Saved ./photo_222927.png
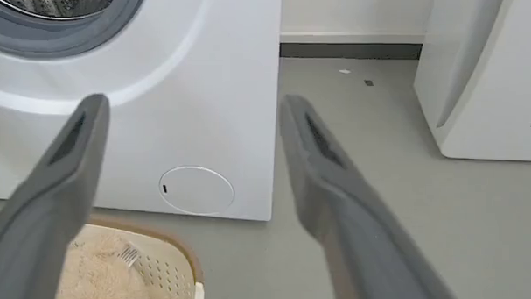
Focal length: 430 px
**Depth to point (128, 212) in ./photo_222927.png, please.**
Approx. 0.717 m.

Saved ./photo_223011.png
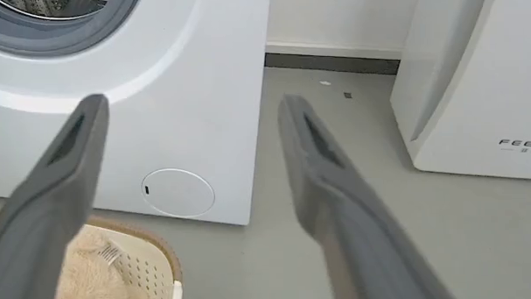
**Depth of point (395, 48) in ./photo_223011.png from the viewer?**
Approx. 1.063 m.

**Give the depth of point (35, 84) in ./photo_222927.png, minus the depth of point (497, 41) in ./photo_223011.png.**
-0.113 m.

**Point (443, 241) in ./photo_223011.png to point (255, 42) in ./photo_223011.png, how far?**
Approx. 0.491 m.

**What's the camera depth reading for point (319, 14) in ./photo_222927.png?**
Approx. 0.999 m.

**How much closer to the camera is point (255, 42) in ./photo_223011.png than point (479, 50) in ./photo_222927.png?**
0.225 m.

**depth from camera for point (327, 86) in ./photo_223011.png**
Approx. 1.072 m.

